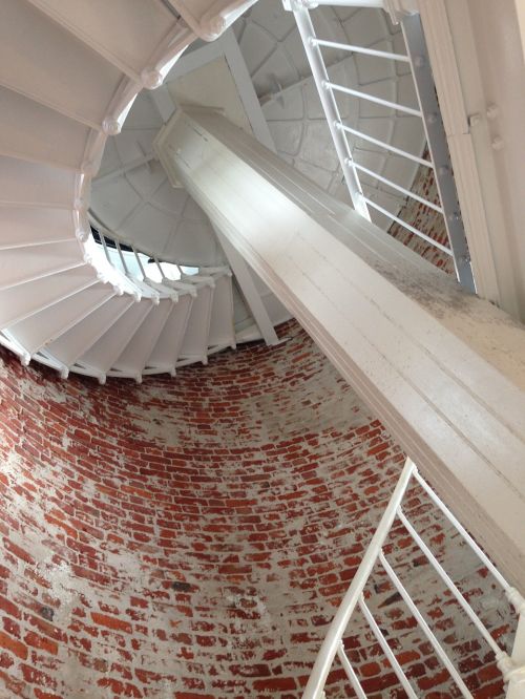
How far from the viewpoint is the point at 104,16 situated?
10.3 feet

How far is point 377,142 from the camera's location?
299 cm

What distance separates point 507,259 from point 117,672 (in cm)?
289

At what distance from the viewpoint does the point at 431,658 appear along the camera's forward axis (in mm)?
3779

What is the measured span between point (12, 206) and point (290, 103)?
296 centimetres

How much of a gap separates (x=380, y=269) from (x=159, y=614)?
106 inches

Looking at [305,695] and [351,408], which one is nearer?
[305,695]

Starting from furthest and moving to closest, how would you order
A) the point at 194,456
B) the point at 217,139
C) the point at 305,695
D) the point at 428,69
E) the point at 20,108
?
1. the point at 194,456
2. the point at 217,139
3. the point at 20,108
4. the point at 305,695
5. the point at 428,69

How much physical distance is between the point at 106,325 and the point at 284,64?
8.57 feet

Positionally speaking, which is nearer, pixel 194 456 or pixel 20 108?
pixel 20 108

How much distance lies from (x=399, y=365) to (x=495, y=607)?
7.46 ft

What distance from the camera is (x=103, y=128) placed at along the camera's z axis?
3549mm

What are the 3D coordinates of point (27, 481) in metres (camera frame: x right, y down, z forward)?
(-1.45, 0.81, 4.23)

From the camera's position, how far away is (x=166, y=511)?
484 cm

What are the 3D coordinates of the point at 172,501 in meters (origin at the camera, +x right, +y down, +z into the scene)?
(-0.65, 1.10, 4.96)

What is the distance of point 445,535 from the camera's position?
4.27 meters

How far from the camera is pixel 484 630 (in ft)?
9.14

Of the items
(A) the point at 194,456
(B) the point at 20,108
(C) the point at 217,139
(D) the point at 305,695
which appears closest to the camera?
(D) the point at 305,695

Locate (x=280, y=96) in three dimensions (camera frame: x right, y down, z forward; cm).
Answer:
(16, -215, 582)

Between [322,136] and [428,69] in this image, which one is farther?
[322,136]

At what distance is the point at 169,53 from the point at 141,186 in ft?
9.86

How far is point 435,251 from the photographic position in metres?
5.68

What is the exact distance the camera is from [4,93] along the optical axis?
355 cm
